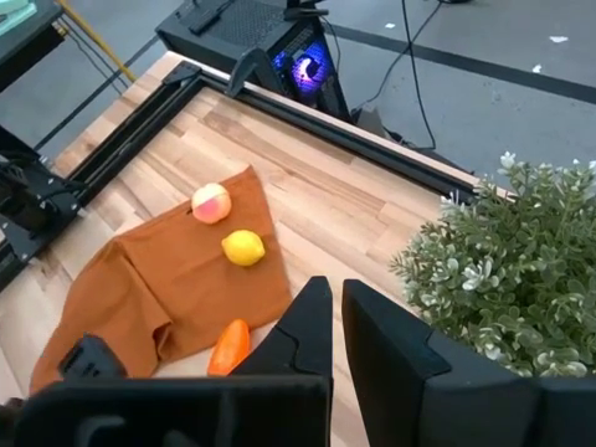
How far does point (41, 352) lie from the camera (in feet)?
1.78

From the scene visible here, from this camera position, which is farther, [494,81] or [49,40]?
[494,81]

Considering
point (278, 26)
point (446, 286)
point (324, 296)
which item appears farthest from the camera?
point (278, 26)

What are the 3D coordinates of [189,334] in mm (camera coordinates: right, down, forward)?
(-131, 133, 482)

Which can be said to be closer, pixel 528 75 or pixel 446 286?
pixel 446 286

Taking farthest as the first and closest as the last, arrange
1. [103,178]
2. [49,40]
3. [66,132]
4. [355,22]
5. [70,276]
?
1. [66,132]
2. [355,22]
3. [49,40]
4. [103,178]
5. [70,276]

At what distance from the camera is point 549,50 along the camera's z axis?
1560 millimetres

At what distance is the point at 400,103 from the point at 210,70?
44.12 inches

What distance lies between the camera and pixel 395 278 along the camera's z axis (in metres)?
0.44

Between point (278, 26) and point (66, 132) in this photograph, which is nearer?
point (278, 26)

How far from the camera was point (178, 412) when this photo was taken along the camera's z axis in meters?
0.04

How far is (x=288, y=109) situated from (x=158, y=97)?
0.27 m

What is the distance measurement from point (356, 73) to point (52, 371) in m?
1.70

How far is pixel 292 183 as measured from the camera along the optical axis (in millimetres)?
556

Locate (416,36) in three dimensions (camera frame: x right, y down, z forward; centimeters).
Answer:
(53.4, -84.2, 183.9)

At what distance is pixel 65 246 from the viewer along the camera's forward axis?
638 mm

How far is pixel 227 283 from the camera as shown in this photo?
0.50 meters

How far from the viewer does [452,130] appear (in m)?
1.51

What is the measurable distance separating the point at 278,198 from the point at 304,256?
10.0 cm

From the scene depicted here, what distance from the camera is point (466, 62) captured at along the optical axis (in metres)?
1.66

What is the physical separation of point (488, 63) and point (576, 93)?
1.122 ft

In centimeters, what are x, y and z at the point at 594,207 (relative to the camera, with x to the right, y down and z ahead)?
(15.3, -0.8, 21.1)

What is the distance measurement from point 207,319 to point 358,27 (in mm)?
1923
